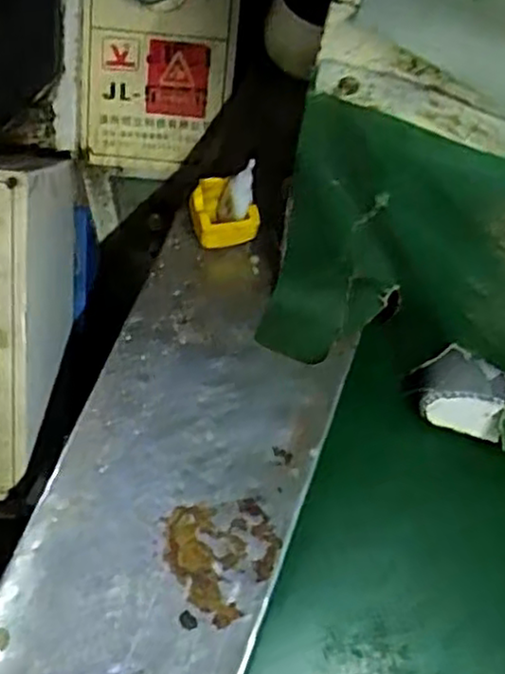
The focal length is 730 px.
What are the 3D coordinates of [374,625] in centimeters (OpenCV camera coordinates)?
(11.4, 26.9, 67.5)

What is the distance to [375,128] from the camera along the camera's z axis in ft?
1.711

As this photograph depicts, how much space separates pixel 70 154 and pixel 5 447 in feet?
1.192

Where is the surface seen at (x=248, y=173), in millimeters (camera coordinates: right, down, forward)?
(-4, -156, 707)

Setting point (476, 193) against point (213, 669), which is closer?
point (476, 193)

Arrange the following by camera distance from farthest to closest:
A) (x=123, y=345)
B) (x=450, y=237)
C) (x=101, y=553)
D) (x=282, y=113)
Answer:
(x=282, y=113) > (x=123, y=345) > (x=101, y=553) > (x=450, y=237)

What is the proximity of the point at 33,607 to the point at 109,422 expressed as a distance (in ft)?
0.581

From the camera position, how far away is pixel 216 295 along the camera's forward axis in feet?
2.439

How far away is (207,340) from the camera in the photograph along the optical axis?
0.728 m

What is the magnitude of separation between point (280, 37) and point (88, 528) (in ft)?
1.809

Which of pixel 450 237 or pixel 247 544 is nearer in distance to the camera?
pixel 450 237

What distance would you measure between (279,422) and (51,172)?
34.8 centimetres

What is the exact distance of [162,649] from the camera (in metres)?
0.615

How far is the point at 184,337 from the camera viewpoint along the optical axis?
0.727 metres

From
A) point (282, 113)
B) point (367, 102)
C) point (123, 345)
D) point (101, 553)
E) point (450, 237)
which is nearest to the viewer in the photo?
point (367, 102)

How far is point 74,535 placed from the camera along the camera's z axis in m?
0.652

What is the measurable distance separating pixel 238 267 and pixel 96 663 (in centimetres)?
39.7

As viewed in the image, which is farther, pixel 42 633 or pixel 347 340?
pixel 347 340

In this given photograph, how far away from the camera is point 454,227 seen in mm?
566

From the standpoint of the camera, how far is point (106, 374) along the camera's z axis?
70.6 centimetres

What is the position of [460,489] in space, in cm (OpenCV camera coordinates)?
(20.4, 15.0, 71.8)

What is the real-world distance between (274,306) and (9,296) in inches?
10.12

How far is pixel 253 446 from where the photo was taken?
69.1cm
